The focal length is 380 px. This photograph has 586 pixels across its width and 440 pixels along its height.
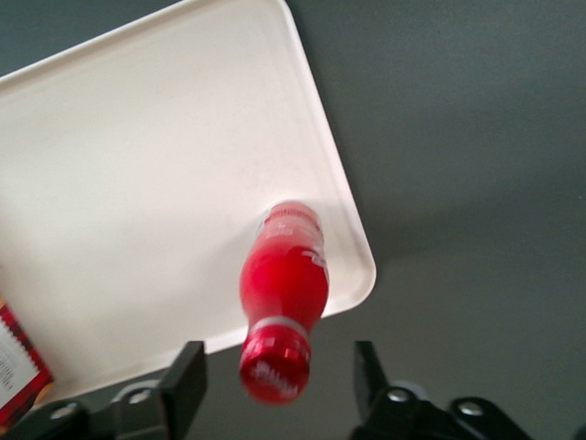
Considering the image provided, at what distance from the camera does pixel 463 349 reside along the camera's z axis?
13.83 inches

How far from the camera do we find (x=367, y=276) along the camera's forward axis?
33.0cm

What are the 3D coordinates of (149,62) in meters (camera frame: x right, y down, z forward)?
(-0.108, -0.118, 0.289)

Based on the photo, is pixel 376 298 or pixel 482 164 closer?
pixel 482 164

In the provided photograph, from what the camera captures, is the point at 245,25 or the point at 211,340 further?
the point at 211,340

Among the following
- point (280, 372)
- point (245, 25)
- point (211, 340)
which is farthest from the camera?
point (211, 340)

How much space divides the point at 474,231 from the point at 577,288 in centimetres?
11.4

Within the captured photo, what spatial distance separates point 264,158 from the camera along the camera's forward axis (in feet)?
1.003

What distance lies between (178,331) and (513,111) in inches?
13.26

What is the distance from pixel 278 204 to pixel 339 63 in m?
0.118

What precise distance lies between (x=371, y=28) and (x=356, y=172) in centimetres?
10.8

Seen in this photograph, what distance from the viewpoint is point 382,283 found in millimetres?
335

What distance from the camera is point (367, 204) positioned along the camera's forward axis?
0.317m

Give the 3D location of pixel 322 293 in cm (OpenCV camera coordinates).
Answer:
(1.5, 3.9, 20.0)

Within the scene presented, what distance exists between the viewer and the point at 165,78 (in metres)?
0.292

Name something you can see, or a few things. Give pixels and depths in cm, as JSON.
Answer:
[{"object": "tray", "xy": [155, 186], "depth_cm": 31.2}, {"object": "bottle", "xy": [282, 296], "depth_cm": 18.2}]

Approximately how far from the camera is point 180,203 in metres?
0.315

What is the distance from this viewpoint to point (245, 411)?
36.7cm
